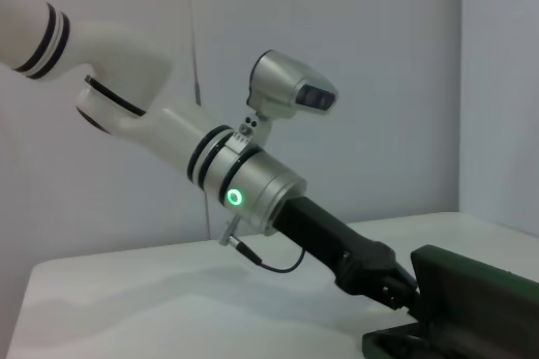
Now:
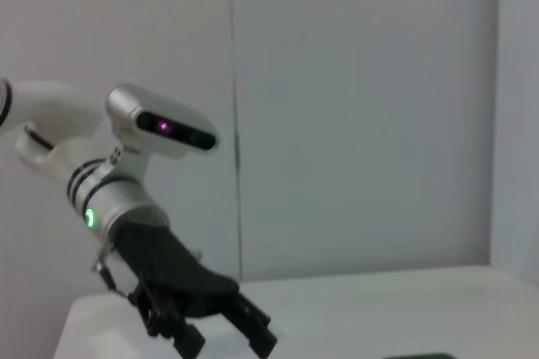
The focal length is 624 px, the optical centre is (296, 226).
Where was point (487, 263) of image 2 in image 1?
[457, 208]
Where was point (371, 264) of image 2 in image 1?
[342, 215]
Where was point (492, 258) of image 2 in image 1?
[461, 202]
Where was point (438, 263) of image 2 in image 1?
[408, 211]
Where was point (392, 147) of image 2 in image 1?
[359, 94]
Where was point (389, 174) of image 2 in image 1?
[356, 122]
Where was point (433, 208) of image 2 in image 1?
[402, 156]
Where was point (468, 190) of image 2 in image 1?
[436, 136]
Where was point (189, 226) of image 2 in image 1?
[153, 183]
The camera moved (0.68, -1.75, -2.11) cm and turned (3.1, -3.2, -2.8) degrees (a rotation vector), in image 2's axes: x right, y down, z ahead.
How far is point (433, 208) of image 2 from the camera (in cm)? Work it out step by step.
In image 1: (402, 156)
Lens distortion: small
With the camera's turn undone = (402, 156) rotated by (-3.1, 3.2, 2.8) degrees = (440, 196)
Shift in y = 196 - 208 = -12 px
Pixels from centre = 196 - 226 = -30 px
Depth = (focal length · move down - pixels from centre · move ahead) / shift = (624 · (-1.75) - (-30) · (-2.11)) / (-12) = (-1092 - 63.3) / (-12) = -1155.3 / (-12) = 96.3 cm
